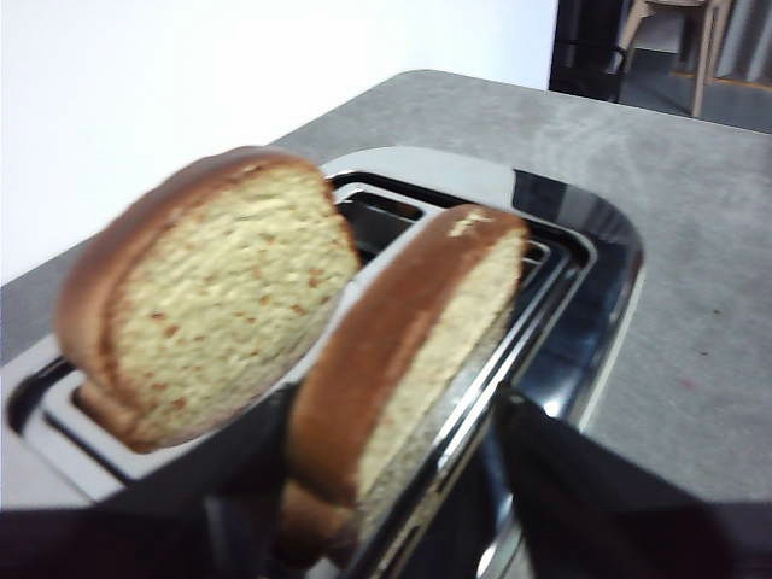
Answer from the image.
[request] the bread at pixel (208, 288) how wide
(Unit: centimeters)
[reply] Looks like 6.8 centimeters.
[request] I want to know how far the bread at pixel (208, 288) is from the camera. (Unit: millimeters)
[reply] Somewhere near 170 millimeters.
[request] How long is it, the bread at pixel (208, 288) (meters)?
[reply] Somewhere around 0.109 meters.
